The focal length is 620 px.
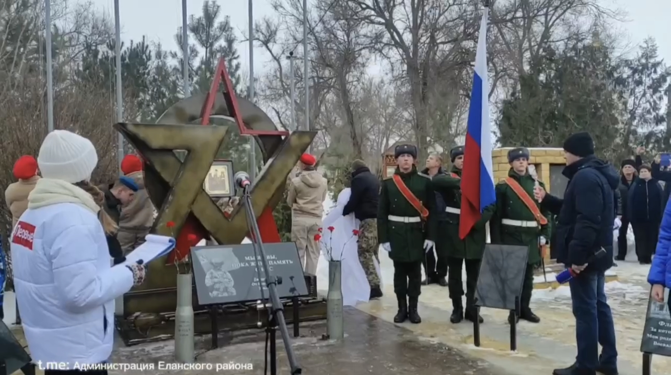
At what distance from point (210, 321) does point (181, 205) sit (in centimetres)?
119

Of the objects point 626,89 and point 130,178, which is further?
point 626,89

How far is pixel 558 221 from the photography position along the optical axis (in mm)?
4957

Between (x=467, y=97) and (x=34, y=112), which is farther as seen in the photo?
(x=467, y=97)

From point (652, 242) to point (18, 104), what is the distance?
11914mm

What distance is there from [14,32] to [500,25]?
16.6 m

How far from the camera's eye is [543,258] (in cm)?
782

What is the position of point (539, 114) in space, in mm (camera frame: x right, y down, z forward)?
(6475, -2330, 19781)

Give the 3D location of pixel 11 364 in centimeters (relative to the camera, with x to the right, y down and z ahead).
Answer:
(-185, 101, 355)

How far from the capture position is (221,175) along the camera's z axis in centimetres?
697

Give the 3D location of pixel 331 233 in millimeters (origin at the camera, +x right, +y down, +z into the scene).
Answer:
(-48, 566, 7711)

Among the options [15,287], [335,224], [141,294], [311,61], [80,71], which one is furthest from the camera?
[311,61]

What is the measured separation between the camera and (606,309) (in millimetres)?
4922

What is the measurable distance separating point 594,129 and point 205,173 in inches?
632

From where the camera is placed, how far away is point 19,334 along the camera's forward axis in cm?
639

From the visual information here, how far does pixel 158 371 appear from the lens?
16.7 feet

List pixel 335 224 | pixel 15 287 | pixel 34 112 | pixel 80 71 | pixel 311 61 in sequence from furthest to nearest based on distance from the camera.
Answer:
pixel 311 61, pixel 80 71, pixel 34 112, pixel 335 224, pixel 15 287

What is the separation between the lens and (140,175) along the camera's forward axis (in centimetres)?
757

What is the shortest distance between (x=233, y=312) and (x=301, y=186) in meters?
2.57

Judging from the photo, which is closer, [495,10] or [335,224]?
[335,224]

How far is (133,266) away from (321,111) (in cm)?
2595

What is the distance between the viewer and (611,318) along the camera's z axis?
491 cm

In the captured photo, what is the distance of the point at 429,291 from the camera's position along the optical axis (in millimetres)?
8742
